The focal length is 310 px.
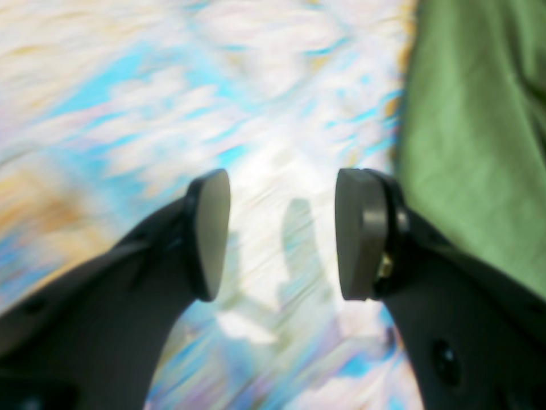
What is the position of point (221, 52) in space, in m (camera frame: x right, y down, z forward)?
(-0.029, -0.085, 0.176)

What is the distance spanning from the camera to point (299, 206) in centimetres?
17.0

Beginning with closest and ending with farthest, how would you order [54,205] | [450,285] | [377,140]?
[450,285], [54,205], [377,140]

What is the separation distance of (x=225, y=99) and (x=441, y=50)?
155mm

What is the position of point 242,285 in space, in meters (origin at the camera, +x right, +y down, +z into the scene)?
(-0.015, 0.041, 0.158)

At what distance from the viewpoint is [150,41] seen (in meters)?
0.170

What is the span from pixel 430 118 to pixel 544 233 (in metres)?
0.105

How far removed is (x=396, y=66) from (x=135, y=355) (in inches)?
8.24

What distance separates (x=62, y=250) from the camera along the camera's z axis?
14.6 cm

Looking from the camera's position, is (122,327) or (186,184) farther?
(186,184)

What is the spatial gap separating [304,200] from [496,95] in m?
0.168

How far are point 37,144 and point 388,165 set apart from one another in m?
0.184

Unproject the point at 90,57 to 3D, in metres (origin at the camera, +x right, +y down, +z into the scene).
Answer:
(-0.092, -0.075, 0.163)

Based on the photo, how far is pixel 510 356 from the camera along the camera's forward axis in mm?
51

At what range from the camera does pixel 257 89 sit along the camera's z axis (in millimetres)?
177

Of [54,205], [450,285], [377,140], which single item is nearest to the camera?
[450,285]

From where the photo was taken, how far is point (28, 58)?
158 millimetres

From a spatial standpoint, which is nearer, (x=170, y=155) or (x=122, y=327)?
(x=122, y=327)

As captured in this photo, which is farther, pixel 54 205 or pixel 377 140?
pixel 377 140

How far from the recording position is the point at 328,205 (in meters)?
0.174

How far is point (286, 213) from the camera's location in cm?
16.8

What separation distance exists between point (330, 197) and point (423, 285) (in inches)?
4.02

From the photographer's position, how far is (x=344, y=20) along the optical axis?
7.68 inches
